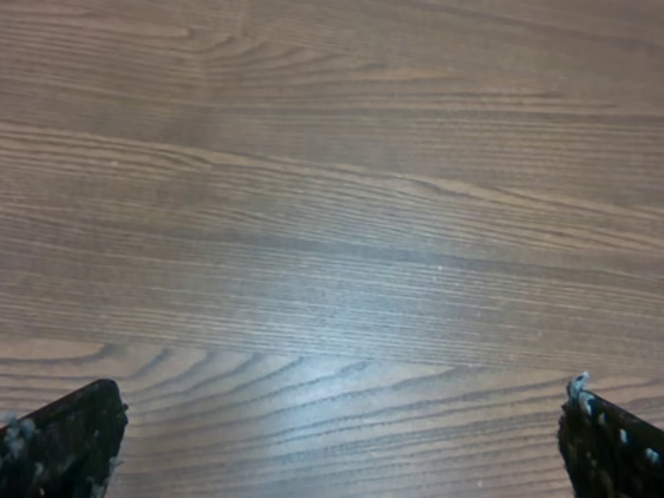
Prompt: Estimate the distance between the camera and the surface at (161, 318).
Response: around 12.6 in

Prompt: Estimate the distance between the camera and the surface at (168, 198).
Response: around 13.8 in

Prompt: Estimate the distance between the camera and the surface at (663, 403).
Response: around 14.0 in

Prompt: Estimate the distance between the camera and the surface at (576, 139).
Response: around 17.1 in

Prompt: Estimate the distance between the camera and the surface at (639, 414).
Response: around 13.8 in

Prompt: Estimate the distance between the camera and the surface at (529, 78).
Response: around 17.8 in

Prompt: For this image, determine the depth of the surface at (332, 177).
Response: around 14.9 in

